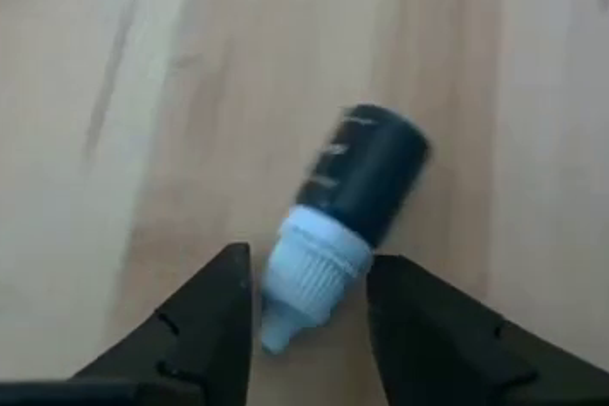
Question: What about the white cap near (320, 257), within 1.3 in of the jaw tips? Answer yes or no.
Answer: Yes

